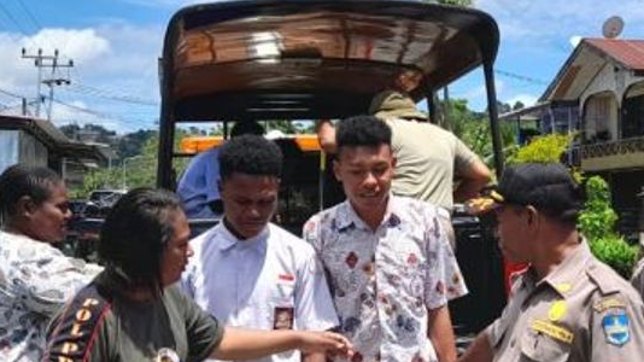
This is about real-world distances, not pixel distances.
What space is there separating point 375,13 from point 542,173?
2.23 m

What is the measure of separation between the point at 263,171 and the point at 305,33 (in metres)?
2.14

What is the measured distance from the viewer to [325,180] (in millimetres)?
5789

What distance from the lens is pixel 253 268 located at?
125 inches

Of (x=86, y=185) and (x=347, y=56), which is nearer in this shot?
(x=347, y=56)

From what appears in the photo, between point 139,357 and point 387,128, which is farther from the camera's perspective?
point 387,128

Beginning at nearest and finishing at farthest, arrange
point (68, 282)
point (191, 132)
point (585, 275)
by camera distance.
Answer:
point (585, 275), point (68, 282), point (191, 132)

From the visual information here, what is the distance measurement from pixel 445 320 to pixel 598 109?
112 feet

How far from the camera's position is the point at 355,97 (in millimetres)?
6769

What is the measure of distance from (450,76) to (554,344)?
3610mm

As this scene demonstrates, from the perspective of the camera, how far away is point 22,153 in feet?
107

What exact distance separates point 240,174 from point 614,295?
1257 millimetres

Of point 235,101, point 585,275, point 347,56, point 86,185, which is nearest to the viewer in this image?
point 585,275

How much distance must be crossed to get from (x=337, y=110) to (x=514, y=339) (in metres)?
4.58

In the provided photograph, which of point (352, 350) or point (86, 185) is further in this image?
point (86, 185)

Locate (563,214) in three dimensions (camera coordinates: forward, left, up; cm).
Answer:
(254, -64, -9)

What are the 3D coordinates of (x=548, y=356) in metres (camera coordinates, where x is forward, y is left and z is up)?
(2.43, -0.56, -0.44)

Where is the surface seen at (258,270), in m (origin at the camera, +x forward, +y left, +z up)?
(3.17, 0.20, -0.29)

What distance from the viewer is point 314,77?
636 centimetres

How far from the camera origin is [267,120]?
293 inches

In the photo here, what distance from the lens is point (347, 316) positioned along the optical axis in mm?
3294

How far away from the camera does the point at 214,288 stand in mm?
3159

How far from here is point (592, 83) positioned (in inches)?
1404
